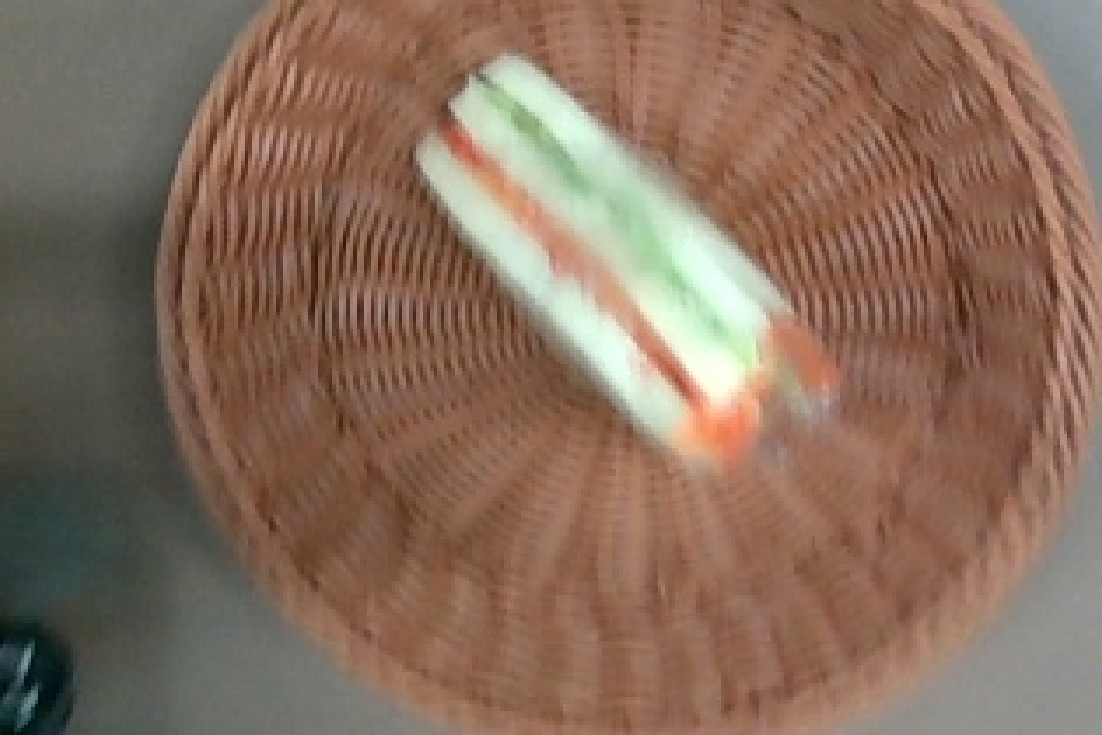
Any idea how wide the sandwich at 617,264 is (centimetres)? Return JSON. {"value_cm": 5.4}
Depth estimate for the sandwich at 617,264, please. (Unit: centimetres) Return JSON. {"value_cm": 37.0}
